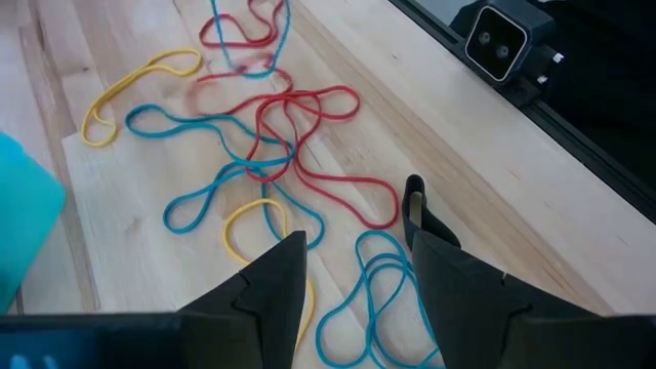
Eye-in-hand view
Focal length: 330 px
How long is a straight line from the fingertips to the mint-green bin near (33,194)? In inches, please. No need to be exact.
9 in
